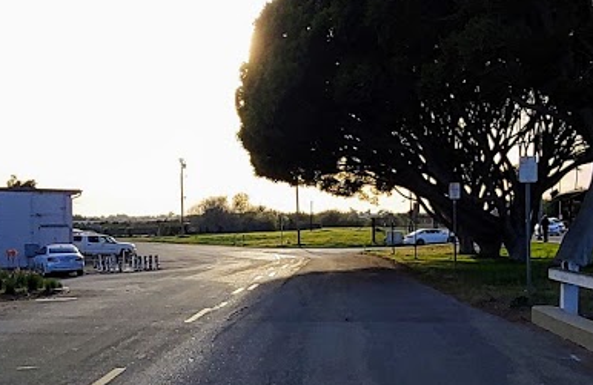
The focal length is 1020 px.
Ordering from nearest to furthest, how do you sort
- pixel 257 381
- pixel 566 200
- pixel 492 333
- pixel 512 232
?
pixel 257 381 → pixel 492 333 → pixel 512 232 → pixel 566 200

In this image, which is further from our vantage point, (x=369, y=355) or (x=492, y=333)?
(x=492, y=333)

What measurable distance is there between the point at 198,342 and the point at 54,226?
1412 inches

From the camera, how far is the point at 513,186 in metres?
43.7

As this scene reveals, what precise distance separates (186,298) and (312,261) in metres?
24.8

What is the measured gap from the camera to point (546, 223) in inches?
2781

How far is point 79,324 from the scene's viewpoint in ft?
58.4

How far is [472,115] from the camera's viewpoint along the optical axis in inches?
1662

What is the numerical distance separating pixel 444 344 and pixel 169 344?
152 inches

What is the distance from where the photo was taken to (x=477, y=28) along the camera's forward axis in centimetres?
2647

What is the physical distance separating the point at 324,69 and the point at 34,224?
60.7 feet

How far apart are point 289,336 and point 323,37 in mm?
21726

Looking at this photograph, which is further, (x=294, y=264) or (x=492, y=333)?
(x=294, y=264)

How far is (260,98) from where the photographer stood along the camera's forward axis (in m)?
39.0

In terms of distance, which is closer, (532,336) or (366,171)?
(532,336)

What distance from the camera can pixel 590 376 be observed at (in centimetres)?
1095

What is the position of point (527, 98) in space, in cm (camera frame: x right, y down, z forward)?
(781, -315, 3465)

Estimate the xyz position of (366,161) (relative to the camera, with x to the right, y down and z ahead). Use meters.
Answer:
(3.19, -1.38, 46.67)

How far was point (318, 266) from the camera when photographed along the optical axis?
42.7 metres

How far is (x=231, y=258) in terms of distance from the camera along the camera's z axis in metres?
54.7

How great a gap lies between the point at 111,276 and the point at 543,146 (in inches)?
712

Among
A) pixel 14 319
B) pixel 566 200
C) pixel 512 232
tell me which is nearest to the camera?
pixel 14 319

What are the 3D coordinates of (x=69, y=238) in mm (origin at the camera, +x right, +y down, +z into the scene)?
(-11047, 2269, 50042)
